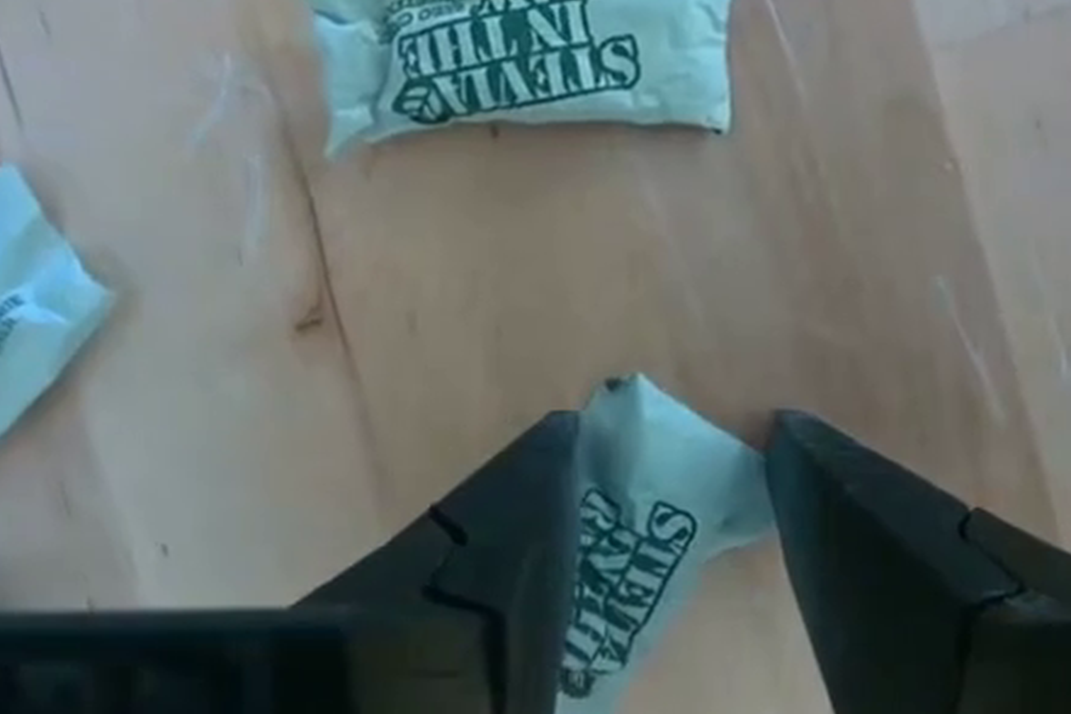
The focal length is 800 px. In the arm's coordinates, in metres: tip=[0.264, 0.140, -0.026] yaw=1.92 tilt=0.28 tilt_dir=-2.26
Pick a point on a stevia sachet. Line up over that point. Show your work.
Stevia sachet: pixel (637, 523)
Going straight down, the gripper lands at: (696, 451)
Error right in the picture ≈ -0.008 m
Error up in the picture ≈ -0.009 m
Picture right, in the arm's axes = (cos(yaw), sin(yaw)) = (cos(1.92), sin(1.92)) = (-0.342, 0.940)
Picture up, in the arm's axes = (-sin(yaw), cos(yaw)) = (-0.940, -0.342)
Move = error right × picture right + error up × picture up = -0.008 × (-0.342, 0.940) + (-0.009) × (-0.940, -0.342) = (0.011, -0.004) m
Target = tip + move = (0.264, 0.140) + (0.011, -0.004) = (0.275, 0.136) m
Length of the move = √(0.011² + (-0.004)²) = 0.012 m
Lined up already (within 0.02 m)? 0.012 < 0.02, so yes
